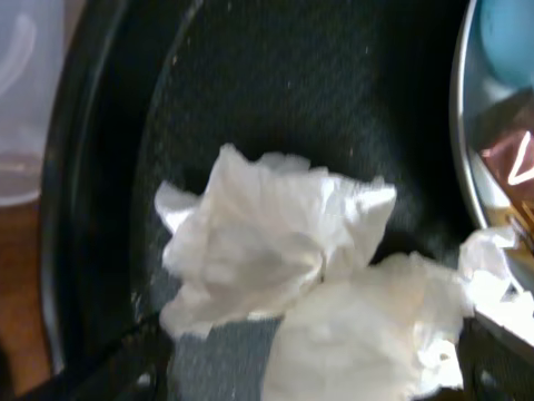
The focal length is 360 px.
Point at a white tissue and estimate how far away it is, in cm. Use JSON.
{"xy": [280, 227], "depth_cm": 9.3}
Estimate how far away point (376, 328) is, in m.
0.089
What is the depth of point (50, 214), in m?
0.093
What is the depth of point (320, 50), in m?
0.118
